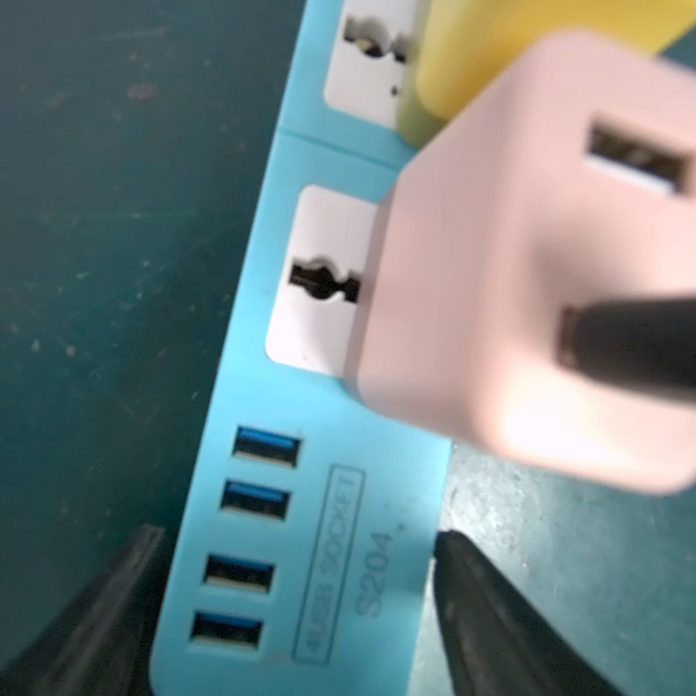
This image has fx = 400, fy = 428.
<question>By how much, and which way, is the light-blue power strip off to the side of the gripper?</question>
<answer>Left by 2 mm.</answer>
